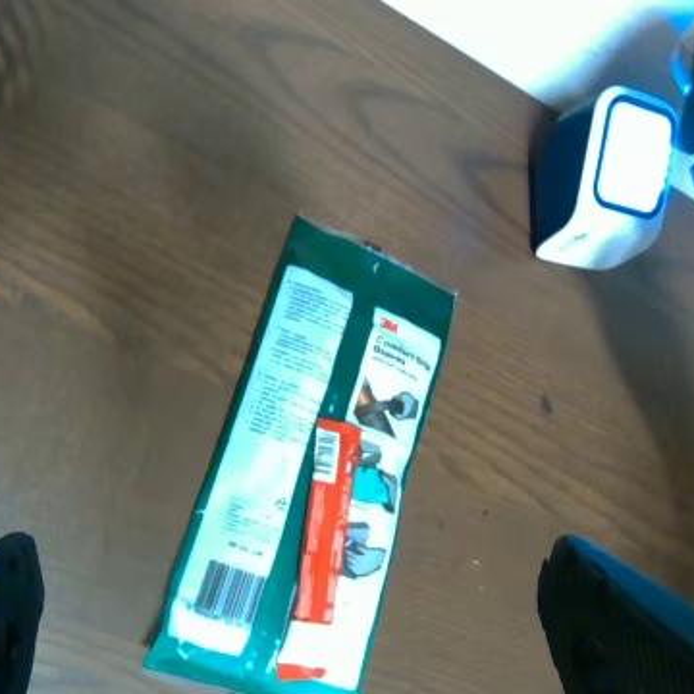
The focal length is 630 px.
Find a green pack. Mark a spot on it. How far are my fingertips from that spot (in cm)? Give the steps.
Where the fingertips would meet: at (280, 569), depth ≈ 9.5 cm
Green pack: at (355, 319), depth ≈ 43.5 cm
Ahead = object depth − fingertip depth = 43.5 − 9.5 = 34.0 cm
Right of the fingertips ≈ 4.8 cm
Down from the fingertips ≈ -5.4 cm
Distance = √(ahead² + right² + down²) = √(34.0² + 4.8² + (-5.4)²) = 34.8 cm
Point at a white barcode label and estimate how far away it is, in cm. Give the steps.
Pixel: (232, 587)
Edge pixels: (200, 585), (257, 604)
Span in pixels = √((257 − 200)² + (604 − 585)²) = 60 px
Real span ≈ 3.6 cm
Distance from the camera = focal length × real span ÷ span in pixels = 630 × 3.6 ÷ 60 = 37.8 cm
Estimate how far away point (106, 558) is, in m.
0.36
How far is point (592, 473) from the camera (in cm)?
49.9
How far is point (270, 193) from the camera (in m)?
0.44
